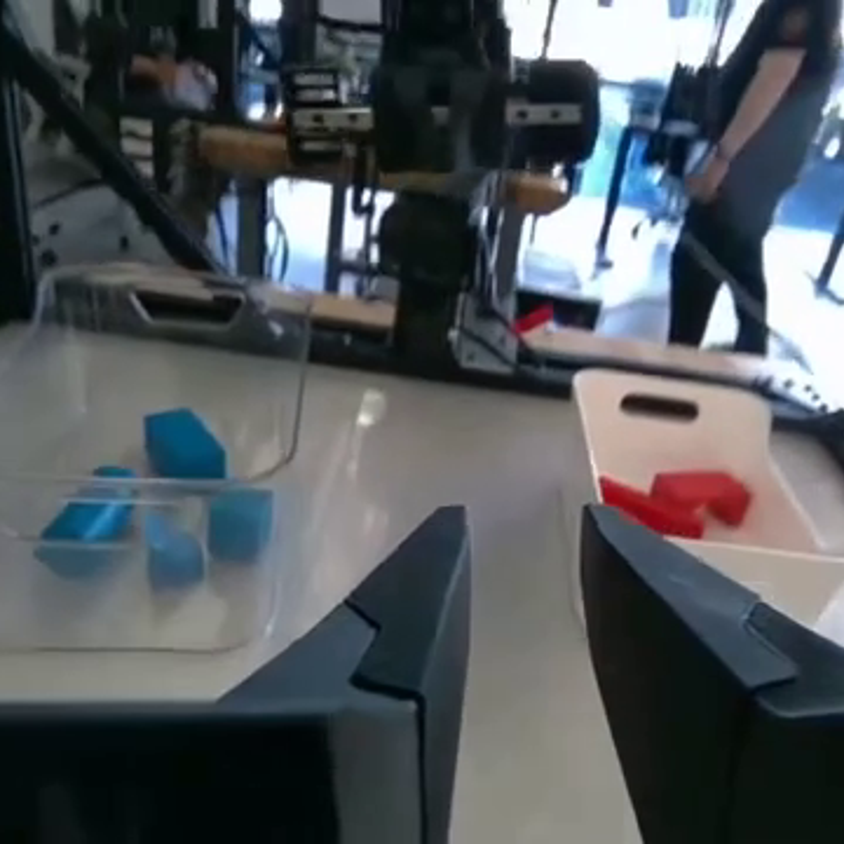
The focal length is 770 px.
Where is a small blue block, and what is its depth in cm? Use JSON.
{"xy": [184, 448], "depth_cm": 45.7}
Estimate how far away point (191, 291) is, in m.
0.614
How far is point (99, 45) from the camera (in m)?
1.694
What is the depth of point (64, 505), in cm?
37.2
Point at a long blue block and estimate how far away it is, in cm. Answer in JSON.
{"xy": [90, 561], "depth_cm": 39.2}
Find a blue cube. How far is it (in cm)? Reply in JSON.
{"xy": [174, 549], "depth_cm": 40.7}
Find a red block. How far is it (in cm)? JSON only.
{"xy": [690, 491], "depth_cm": 50.2}
